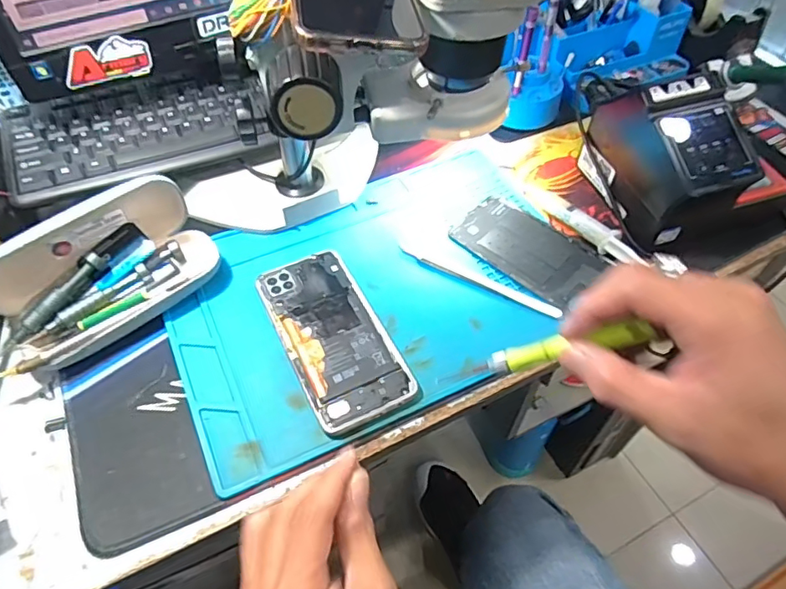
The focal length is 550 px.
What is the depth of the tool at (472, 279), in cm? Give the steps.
Edge pixels: (401, 246), (561, 316)
True size parallel to the image plane ≈ 14.9 cm
Apparent size = √((561 - 401)² + (316 - 246)²) = 175 px
Depth = focal length × true size / apparent size = 550 × 14.9 / 175 = 46.8 cm
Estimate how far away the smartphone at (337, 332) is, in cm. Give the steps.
Edge pixels: (297, 260), (376, 419)
True size parallel to the image plane ≈ 13.9 cm
Apparent size = √((376 - 297)² + (419 - 260)²) = 178 px
Depth = focal length × true size / apparent size = 550 × 13.9 / 178 = 42.9 cm
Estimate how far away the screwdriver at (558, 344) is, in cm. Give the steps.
Edge pixels: (449, 376), (657, 331)
True size parallel to the image plane ≈ 11.1 cm
Apparent size = √((657 - 449)² + (376 - 331)²) = 213 px
Depth = focal length × true size / apparent size = 550 × 11.1 / 213 = 28.7 cm
